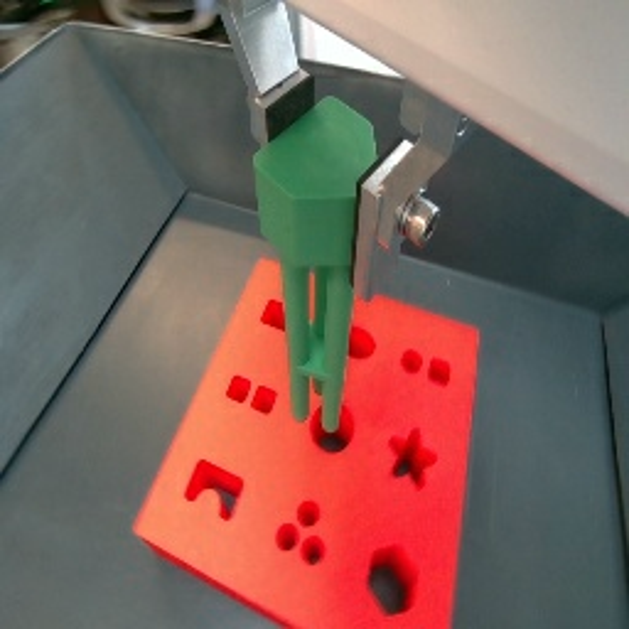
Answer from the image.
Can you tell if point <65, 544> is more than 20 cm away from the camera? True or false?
True
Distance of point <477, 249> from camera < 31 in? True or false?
True
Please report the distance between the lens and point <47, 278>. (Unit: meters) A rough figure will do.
About 0.41 m.
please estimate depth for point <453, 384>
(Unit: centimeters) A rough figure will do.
33 cm, roughly.
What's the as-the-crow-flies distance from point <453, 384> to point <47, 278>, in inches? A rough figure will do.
Straight line: 16 in.
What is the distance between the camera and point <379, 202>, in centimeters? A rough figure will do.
It's roughly 11 cm from the lens.
